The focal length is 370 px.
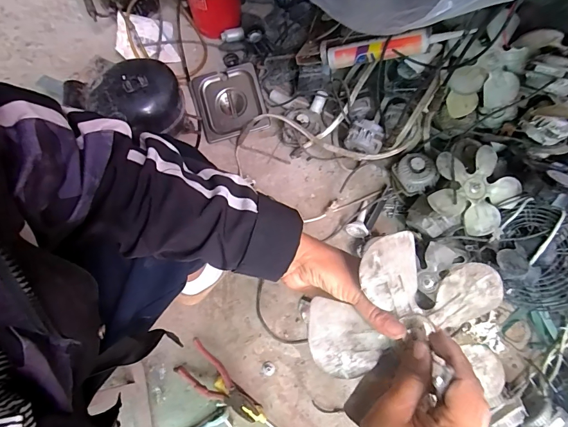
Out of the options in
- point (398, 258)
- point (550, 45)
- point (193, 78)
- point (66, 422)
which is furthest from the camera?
point (193, 78)

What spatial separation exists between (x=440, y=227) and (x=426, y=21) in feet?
1.615

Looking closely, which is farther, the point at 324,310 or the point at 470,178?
the point at 470,178

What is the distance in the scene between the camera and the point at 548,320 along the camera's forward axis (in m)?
0.767

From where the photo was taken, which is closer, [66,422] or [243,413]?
[66,422]

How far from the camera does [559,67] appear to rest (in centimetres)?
66.9

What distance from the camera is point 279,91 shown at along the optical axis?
919mm

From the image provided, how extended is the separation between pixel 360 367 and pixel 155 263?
235 millimetres

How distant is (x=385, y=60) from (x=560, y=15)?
0.407 m

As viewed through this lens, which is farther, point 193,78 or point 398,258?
point 193,78

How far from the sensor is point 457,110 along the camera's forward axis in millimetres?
827

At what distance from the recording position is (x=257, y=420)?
2.361ft

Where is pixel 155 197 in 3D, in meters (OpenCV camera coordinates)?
(-0.112, -0.014, 0.320)

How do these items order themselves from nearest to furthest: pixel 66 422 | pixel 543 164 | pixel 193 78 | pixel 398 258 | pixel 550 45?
pixel 66 422, pixel 398 258, pixel 550 45, pixel 543 164, pixel 193 78

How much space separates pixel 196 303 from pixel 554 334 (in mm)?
749

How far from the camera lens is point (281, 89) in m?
0.917

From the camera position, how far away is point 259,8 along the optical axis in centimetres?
96.9

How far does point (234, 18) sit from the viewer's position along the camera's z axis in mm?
989

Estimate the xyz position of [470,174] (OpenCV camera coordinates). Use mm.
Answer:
(384, -80, 755)

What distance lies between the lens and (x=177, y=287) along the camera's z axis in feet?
1.454

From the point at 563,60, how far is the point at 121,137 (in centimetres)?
77.2

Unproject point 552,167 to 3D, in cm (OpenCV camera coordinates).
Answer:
(55.2, -9.4, 75.3)

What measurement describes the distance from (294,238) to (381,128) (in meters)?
0.533
